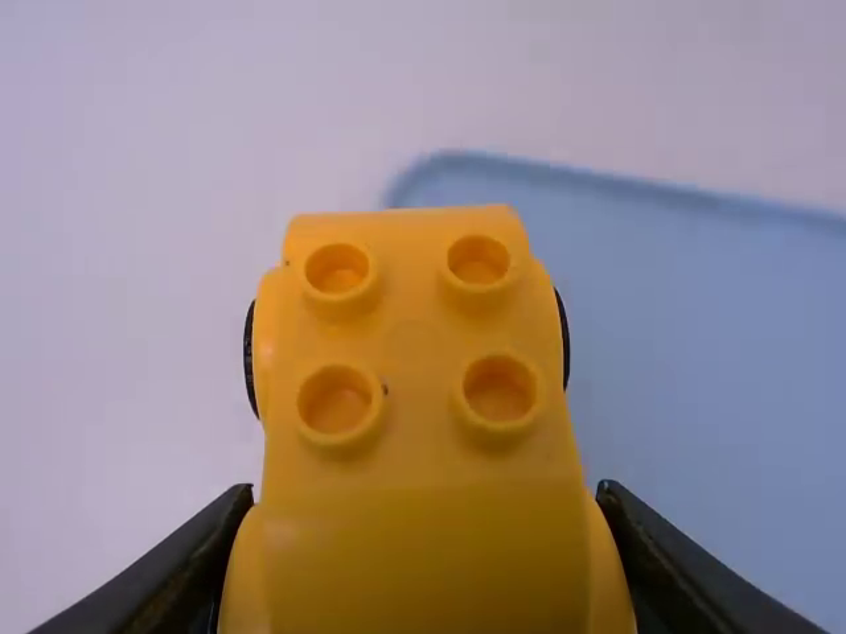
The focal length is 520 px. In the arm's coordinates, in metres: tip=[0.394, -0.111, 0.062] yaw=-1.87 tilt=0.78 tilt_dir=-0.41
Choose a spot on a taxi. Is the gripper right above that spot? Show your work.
Taxi: at (417, 423)
Going straight down, the gripper lands at: (428, 513)
Offset right in the image: about -0.005 m
Offset up in the image: about 0.012 m
Image right, in the arm's axes = (cos(yaw), sin(yaw)) = (cos(-1.87), sin(-1.87)) = (-0.295, -0.956)
Image up, in the arm's axes = (-sin(yaw), cos(yaw)) = (0.956, -0.295)
Move = offset right * image right + offset up * image up = -0.005 * (-0.295, -0.956) + 0.012 * (0.956, -0.295) = (0.013, 0.001) m
Target = tip + move = (0.394, -0.111) + (0.013, 0.001) = (0.407, -0.110) m
Length of the move = sqrt(0.013^2 + 0.001^2) = 0.013 m
Lined up (within 0.02 m)? 0.013 < 0.02, so yes
